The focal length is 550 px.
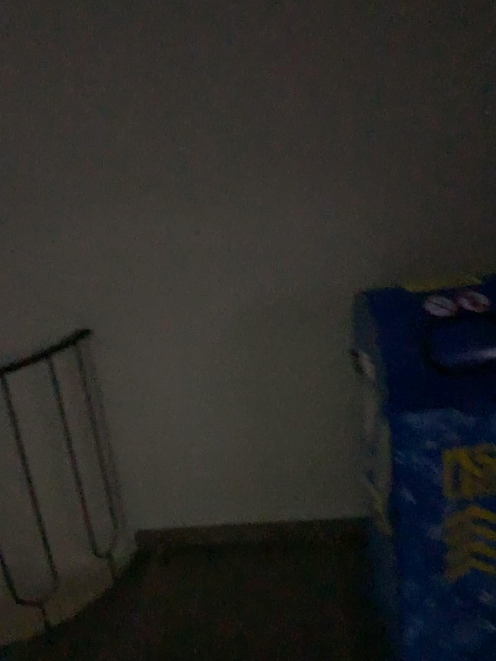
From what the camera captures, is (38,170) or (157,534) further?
(157,534)

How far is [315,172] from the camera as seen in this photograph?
175cm

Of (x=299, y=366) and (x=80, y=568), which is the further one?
(x=80, y=568)

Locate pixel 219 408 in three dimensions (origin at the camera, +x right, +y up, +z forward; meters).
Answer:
(-0.10, -0.31, 2.02)

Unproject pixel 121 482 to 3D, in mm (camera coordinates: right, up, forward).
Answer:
(-488, -621, 2158)

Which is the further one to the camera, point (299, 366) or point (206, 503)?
point (206, 503)

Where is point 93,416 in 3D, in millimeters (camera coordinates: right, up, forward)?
(-575, -346, 2074)

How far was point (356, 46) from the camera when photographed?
1649mm

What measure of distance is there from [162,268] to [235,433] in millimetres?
661

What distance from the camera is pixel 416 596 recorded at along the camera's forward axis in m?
1.45

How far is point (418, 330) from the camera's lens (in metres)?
1.21

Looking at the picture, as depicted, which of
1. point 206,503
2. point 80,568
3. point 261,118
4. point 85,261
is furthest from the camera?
point 80,568

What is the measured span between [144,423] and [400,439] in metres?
1.06

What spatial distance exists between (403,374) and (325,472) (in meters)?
0.95

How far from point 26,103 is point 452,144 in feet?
4.38

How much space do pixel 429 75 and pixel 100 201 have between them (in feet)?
3.58

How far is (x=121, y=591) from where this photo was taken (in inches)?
78.7

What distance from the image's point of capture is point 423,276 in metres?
1.82

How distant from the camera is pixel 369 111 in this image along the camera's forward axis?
1.68 metres

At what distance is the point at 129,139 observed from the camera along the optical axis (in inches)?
69.4

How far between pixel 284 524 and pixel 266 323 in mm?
807

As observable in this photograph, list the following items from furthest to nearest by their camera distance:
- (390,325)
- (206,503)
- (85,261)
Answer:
(206,503) → (85,261) → (390,325)

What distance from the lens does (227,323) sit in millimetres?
1917
